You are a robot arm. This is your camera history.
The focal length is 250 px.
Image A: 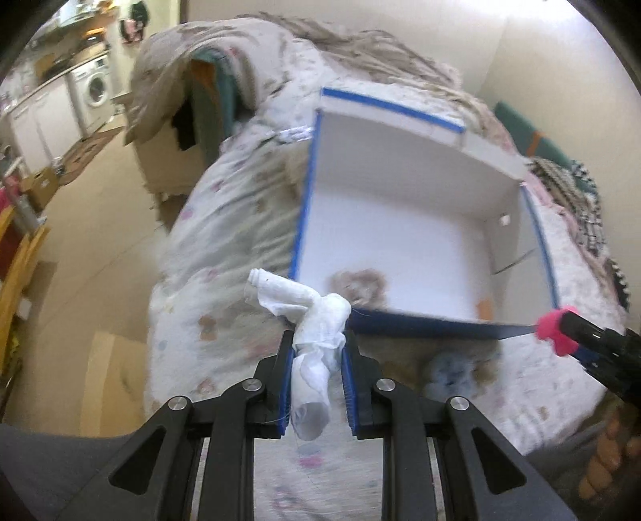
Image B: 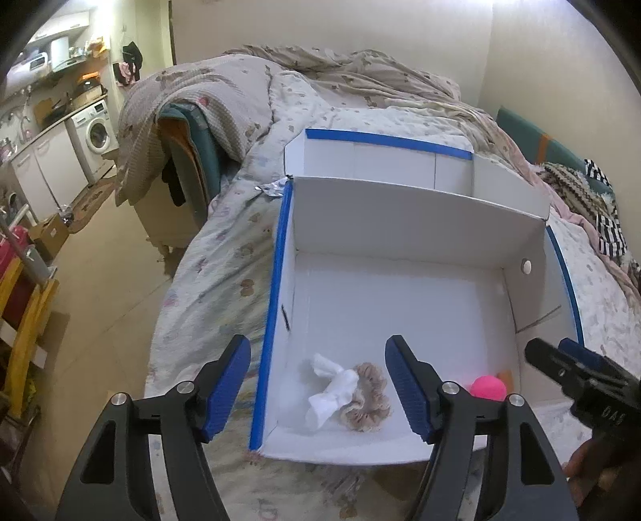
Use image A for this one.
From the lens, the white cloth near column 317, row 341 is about 106 millimeters away.
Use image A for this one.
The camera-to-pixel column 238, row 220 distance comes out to 331 millimeters.
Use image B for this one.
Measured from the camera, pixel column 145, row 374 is 679 millimeters away.
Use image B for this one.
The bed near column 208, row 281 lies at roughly 317 millimeters from the camera.
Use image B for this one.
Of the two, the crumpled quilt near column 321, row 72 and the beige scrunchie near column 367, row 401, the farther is the crumpled quilt.
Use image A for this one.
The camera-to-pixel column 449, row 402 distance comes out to 65 millimeters.
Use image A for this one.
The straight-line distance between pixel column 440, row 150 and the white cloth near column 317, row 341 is 300 millimeters.
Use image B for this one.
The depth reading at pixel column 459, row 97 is 1076 millimeters.
